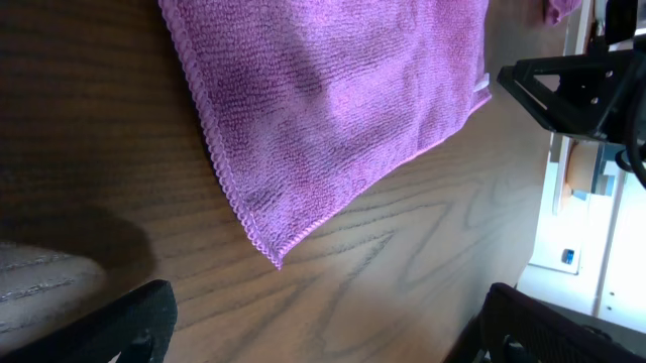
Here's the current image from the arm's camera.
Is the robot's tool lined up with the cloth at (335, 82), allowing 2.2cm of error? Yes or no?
No
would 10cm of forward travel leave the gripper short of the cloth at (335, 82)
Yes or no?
No
